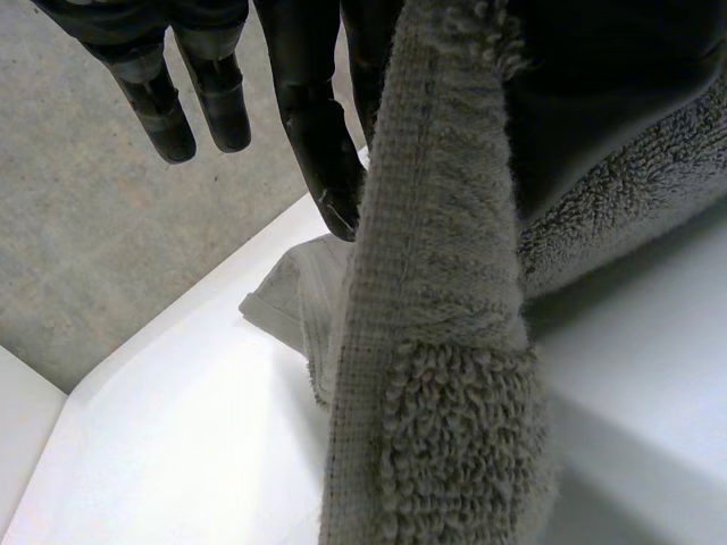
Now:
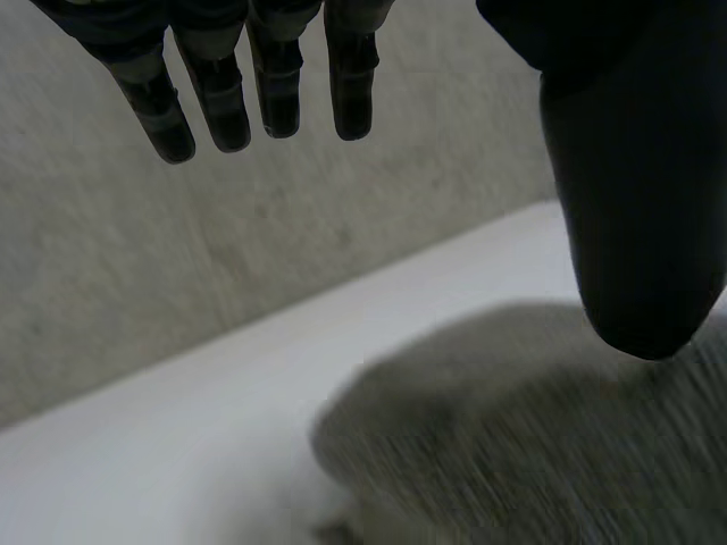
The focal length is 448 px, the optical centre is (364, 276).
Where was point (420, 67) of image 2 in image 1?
out of view
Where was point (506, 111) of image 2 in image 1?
out of view
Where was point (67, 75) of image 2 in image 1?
out of view
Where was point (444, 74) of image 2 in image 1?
out of view
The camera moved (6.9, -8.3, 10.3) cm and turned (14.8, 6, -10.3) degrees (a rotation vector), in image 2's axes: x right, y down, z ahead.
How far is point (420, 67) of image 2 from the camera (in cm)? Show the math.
In image 1: out of view, so can't triangulate
Depth by eye ≈ 73.7 cm
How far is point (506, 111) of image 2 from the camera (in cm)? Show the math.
In image 1: out of view, so can't triangulate
Depth by eye ≈ 82.7 cm
